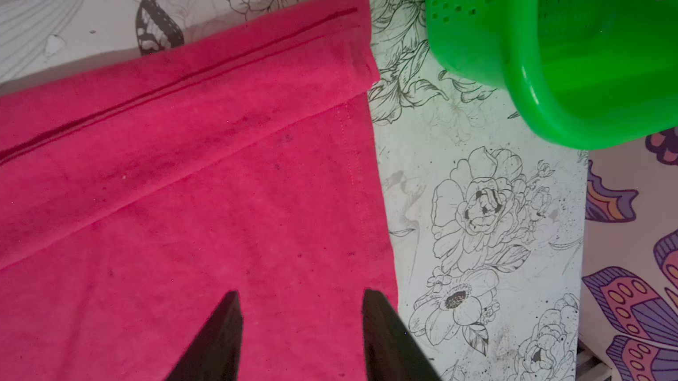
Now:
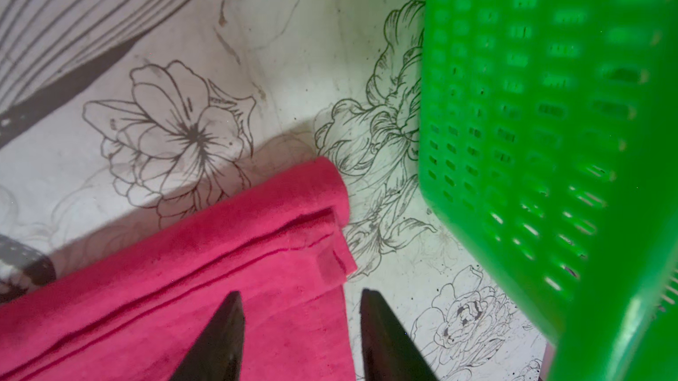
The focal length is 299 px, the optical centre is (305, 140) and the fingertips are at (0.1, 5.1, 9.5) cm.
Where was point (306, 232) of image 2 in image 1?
[340, 22]
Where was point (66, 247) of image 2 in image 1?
[192, 28]
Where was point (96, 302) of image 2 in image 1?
[209, 53]
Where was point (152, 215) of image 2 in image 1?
[242, 18]
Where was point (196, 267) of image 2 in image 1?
[269, 41]
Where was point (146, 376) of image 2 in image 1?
[233, 128]
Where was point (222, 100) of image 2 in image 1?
out of view
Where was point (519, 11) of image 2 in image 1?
out of view
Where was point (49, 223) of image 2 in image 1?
[185, 7]
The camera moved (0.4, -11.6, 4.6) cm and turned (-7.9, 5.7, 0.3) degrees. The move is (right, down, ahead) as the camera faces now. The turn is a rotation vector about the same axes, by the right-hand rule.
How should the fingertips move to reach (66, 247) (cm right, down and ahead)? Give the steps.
Match in image 1: (192, 28)
Lens distortion: small
With the camera's turn undone = (192, 28) rotated by (7.9, -5.7, -0.3) degrees = (147, -28)
Parallax in y = -28 - 247 = -275 px
Pixels from centre = -28 - 140 = -168 px
Depth = (focal length · move down - pixels from centre · move ahead) / parallax = (299 · (-11.6) - (-168) · 4.6) / (-275) = (-3468.4 - (-772.8)) / (-275) = -2695.6 / (-275) = 9.8 cm
Right of the camera ≈ -7.9 cm
Down from the camera ≈ 3.3 cm
Offset = (right, down, depth) - fingertips = (-7.9, 3.3, 9.8) - (0.1, 5.1, 9.5) = (-8.0, -1.8, 0.3) cm
Between the fingers? no
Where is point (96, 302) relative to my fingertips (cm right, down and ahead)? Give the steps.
Match in image 1: (209, 53)
Lens distortion: small
With the camera's turn undone = (209, 53) rotated by (7.9, -5.7, -0.3) degrees = (168, 2)
Parallax in y = 2 - 302 = -300 px
Pixels from centre = 2 - 140 = -138 px
Depth = (focal length · move down - pixels from centre · move ahead) / parallax = (299 · (-11.6) - (-138) · 4.6) / (-300) = (-3468.4 - (-634.8)) / (-300) = -2833.6 / (-300) = 9.4 cm
Right of the camera ≈ -6.6 cm
Down from the camera ≈ 4.8 cm
Offset = (right, down, depth) - fingertips = (-6.6, 4.8, 9.4) - (0.1, 5.1, 9.5) = (-6.7, -0.3, -0.1) cm
Between the fingers? no
